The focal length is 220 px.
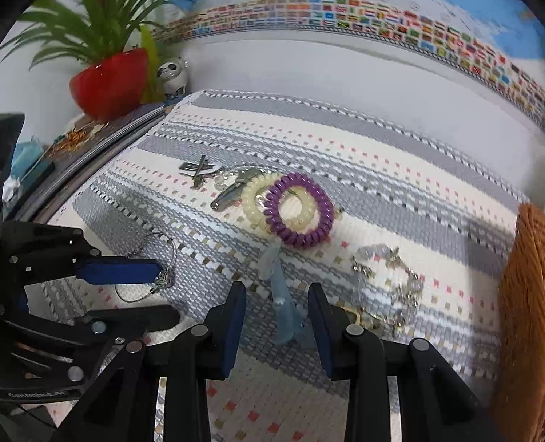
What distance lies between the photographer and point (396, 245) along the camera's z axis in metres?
0.149

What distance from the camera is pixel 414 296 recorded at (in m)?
0.121

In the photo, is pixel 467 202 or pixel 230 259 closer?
pixel 230 259

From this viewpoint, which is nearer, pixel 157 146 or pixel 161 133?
pixel 157 146

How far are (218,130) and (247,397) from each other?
0.914 ft

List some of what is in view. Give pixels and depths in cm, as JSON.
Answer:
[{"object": "pale blue translucent hair clip", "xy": [284, 312], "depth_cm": 11.8}]

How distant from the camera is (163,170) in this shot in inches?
8.70

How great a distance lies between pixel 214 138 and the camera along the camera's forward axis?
255 mm

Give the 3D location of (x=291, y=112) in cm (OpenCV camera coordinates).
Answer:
(2.5, -14.7, 27.6)

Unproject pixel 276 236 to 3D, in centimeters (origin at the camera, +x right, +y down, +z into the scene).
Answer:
(0.3, 1.1, 15.8)

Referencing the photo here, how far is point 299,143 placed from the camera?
23.6 cm

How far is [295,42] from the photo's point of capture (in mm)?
254

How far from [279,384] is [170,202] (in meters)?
0.168

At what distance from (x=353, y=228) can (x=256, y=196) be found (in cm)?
7.7

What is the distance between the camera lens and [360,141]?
0.232 m

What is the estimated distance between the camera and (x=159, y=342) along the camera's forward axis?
0.110m

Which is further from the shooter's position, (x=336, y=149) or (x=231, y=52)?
(x=231, y=52)

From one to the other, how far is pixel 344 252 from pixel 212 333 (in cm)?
10.5
